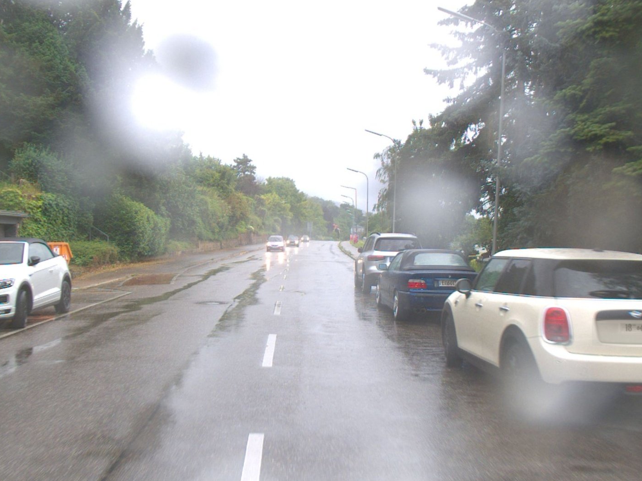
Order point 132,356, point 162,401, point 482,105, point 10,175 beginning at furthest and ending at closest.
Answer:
point 10,175
point 482,105
point 132,356
point 162,401

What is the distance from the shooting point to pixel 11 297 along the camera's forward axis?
11973mm

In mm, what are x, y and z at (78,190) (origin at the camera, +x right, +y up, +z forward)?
(-11260, 2203, 33749)

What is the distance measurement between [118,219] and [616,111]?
89.2 ft

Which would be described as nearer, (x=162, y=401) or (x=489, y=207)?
(x=162, y=401)

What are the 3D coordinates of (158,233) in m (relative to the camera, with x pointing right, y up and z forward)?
(-8.64, 0.35, 38.88)

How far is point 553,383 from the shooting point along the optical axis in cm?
623

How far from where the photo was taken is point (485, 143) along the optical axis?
2971 cm

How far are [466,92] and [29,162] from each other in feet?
61.5

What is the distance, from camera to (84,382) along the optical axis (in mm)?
7917

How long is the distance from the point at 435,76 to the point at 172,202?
18672 mm

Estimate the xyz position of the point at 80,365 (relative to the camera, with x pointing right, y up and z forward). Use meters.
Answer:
(-2.86, -1.41, 8.63)

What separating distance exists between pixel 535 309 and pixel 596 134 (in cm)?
646

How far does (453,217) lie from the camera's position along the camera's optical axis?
67464 millimetres

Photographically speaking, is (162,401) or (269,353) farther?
(269,353)

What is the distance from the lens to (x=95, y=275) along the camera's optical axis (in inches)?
1161

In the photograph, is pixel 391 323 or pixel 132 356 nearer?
pixel 132 356

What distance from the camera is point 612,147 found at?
13.2 m

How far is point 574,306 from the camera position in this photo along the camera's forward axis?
629 centimetres

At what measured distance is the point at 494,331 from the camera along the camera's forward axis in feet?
24.5

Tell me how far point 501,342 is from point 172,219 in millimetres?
36900

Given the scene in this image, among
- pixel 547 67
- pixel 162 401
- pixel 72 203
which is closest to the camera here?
pixel 162 401

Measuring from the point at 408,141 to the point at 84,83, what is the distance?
4254 cm
